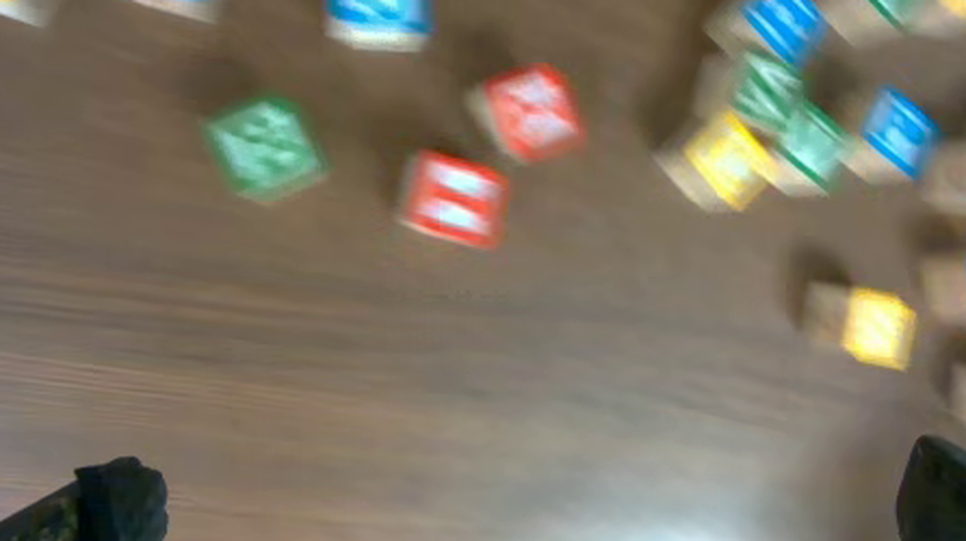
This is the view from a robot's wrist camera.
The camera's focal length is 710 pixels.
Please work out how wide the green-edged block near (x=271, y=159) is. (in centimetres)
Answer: 3.3 centimeters
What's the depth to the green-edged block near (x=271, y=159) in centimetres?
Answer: 26.4 centimeters
